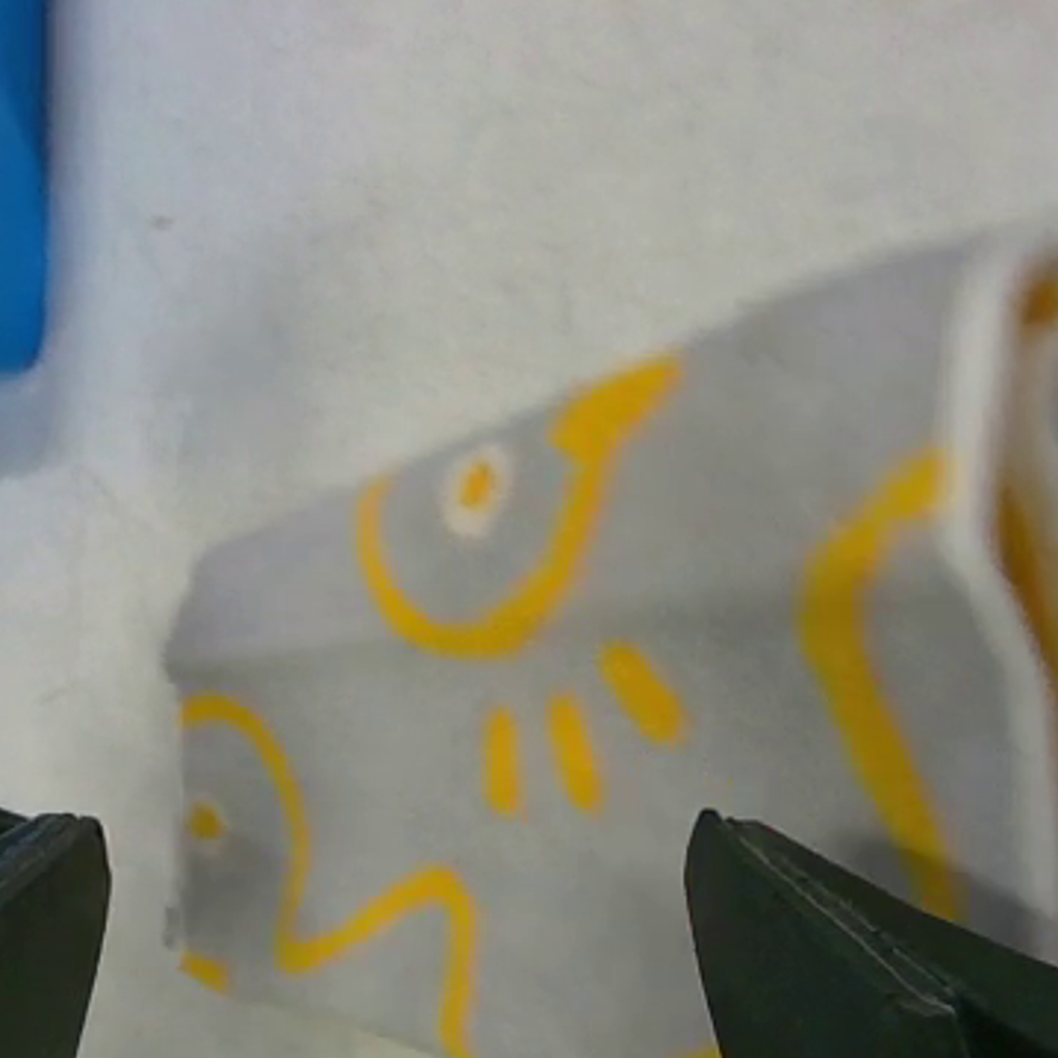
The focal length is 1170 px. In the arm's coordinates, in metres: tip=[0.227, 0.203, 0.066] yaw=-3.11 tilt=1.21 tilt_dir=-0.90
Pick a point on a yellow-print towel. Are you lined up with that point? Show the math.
Yellow-print towel: pixel (788, 579)
Going straight down, the gripper lands at: (704, 795)
Error right in the picture ≈ 0.021 m
Error up in the picture ≈ 0.032 m
Picture right, in the arm's axes = (cos(yaw), sin(yaw)) = (cos(-3.11), sin(-3.11)) = (-1.000, -0.032)
Picture up, in the arm's axes = (-sin(yaw), cos(yaw)) = (0.032, -1.000)
Move = error right × picture right + error up × picture up = 0.021 × (-1.000, -0.032) + 0.032 × (0.032, -1.000) = (-0.020, -0.033) m
Goal = tip + move = (0.227, 0.203) + (-0.020, -0.033) = (0.207, 0.170) m
Distance to move = √((-0.020)² + (-0.033)²) = 0.039 m
Lined up (within 0.02 m)? 0.039 ≥ 0.02, so no
